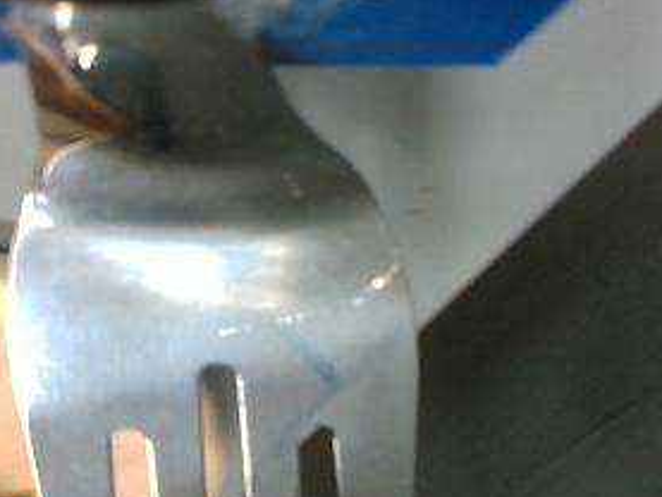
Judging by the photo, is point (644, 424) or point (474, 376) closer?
point (644, 424)

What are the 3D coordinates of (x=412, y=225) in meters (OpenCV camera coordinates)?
(0.017, -0.005, 0.151)

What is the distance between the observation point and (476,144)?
0.143 metres

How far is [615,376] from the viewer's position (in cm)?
29.6

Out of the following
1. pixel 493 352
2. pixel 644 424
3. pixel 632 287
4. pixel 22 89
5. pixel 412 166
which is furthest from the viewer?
pixel 493 352

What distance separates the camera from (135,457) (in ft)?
0.501

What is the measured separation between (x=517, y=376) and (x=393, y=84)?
0.743 ft

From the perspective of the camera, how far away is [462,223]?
153mm

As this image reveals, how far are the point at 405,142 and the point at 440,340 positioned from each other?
9.45 inches

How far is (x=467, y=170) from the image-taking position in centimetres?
14.6

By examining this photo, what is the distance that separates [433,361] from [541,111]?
0.235 meters

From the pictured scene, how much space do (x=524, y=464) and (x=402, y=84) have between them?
0.728 ft

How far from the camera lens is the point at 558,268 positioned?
0.340m

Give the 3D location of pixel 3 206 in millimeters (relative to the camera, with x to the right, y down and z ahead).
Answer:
(-59, -8, 132)

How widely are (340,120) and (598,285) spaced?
0.739ft

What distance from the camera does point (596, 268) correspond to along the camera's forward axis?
0.327m

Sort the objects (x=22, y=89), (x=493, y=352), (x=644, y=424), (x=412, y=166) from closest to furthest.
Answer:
1. (x=22, y=89)
2. (x=412, y=166)
3. (x=644, y=424)
4. (x=493, y=352)

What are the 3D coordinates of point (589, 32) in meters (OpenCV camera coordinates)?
(0.047, -0.039, 0.134)

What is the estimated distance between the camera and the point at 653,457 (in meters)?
0.272

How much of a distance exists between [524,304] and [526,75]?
0.726 ft

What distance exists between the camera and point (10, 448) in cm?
14.4
